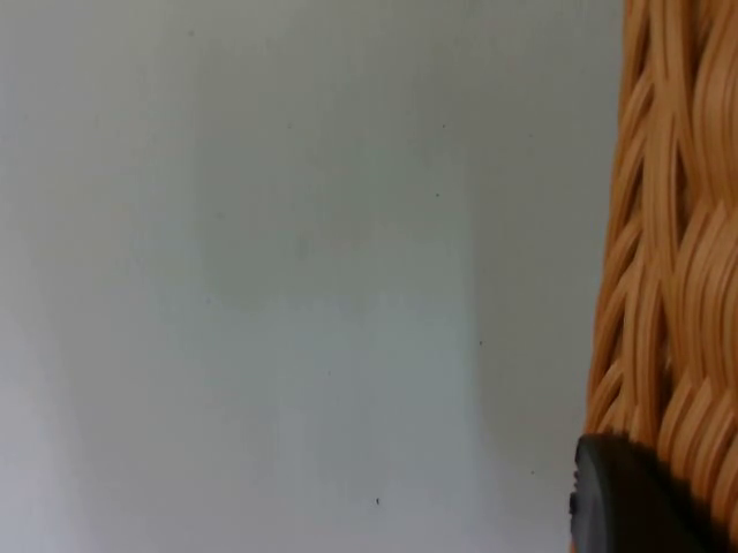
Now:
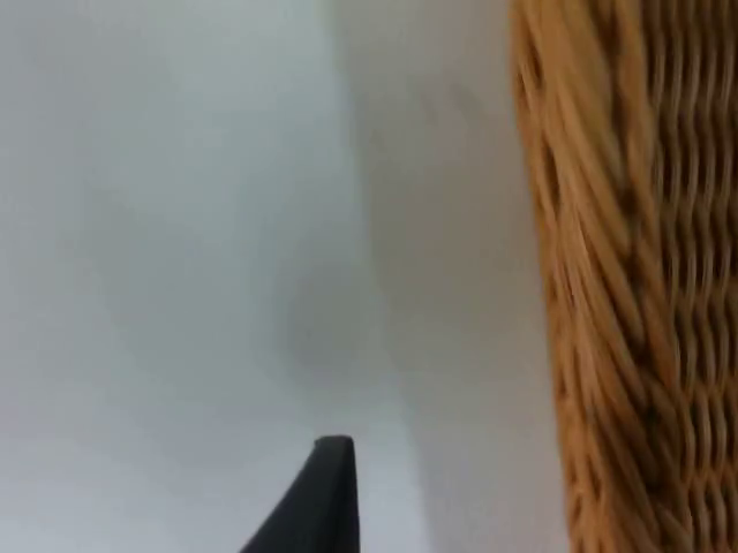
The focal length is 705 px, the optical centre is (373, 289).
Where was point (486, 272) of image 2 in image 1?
[568, 119]
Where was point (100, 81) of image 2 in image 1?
out of view
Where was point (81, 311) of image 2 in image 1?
[299, 94]
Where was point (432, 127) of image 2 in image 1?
out of view
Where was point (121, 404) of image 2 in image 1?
[316, 174]
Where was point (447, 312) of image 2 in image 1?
[539, 145]
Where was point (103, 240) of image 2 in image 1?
[321, 40]
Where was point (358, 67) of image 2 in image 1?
out of view
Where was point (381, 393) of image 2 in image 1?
[487, 199]
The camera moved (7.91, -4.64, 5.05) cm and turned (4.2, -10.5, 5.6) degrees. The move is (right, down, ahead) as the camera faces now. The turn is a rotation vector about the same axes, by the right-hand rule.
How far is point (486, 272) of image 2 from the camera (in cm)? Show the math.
Match in image 1: (568, 119)
Lens distortion: small
Without the rotation = (568, 119) rotated by (-4.2, 10.5, -5.6) degrees = (695, 138)
Disparity in x = 695 - 486 = 209 px
Pixels from centre = 695 - 373 = 322 px
Depth = (focal length * move right - pixels from centre * move ahead) / disparity = (705 * 7.91 - 322 * 5.05) / 209 = (5576.55 - 1626.1) / 209 = 3950.45 / 209 = 18.9 cm
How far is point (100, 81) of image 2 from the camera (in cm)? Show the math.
Match in image 1: out of view, so can't triangulate
Estimated depth ~ 16.0 cm
